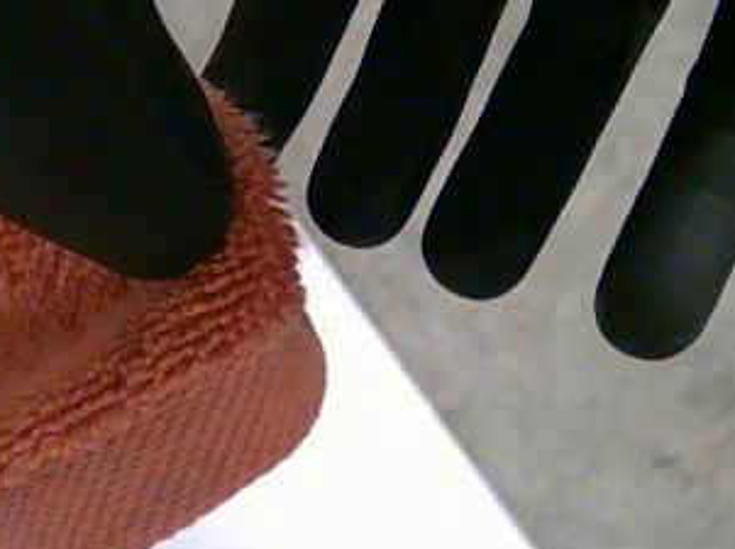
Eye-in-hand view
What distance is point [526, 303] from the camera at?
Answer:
0.621m.
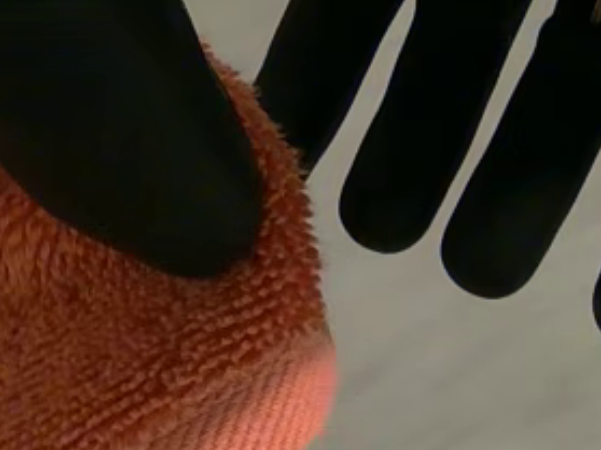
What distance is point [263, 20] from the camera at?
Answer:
0.540m.
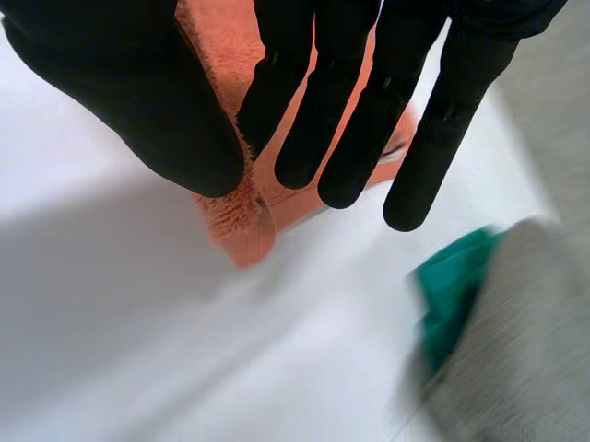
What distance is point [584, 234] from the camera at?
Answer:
0.555m.
